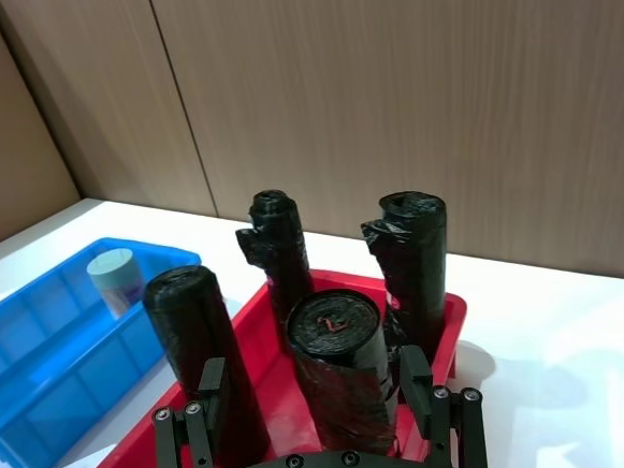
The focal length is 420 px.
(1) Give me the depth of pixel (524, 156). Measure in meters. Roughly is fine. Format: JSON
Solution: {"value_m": 0.42}
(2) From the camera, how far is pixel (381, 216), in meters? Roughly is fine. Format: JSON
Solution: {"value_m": 0.30}
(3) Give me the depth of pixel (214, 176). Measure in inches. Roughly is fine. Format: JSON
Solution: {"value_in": 26}
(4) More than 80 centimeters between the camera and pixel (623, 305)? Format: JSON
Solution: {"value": false}
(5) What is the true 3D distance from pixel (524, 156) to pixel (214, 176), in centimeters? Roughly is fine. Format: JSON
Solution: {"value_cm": 44}
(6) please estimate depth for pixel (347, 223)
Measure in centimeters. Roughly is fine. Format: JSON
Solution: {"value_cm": 58}
